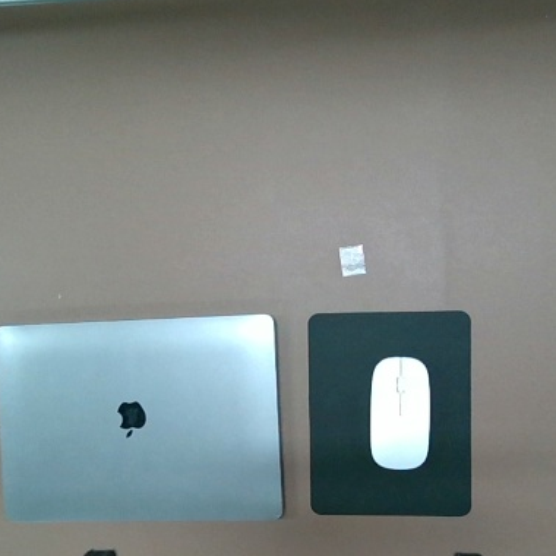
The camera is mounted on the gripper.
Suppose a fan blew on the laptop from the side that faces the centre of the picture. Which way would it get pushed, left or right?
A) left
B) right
A)
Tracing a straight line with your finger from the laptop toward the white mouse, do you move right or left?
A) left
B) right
B)
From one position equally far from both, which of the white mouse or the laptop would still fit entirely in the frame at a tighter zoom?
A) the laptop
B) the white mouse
B)
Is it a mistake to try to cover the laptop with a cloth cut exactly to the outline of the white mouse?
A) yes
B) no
A)
